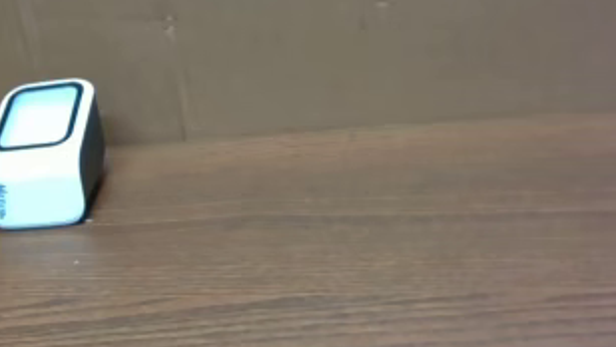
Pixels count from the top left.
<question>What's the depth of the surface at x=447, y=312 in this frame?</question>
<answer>39.0 centimetres</answer>
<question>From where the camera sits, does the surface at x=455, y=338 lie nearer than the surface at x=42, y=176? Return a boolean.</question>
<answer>true</answer>
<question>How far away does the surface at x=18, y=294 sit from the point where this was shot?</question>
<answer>42.5 centimetres</answer>
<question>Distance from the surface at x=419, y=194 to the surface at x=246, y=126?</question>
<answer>19.9 centimetres</answer>
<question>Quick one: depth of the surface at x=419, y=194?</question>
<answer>51.0 centimetres</answer>
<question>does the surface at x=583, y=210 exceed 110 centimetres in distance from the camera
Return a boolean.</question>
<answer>false</answer>
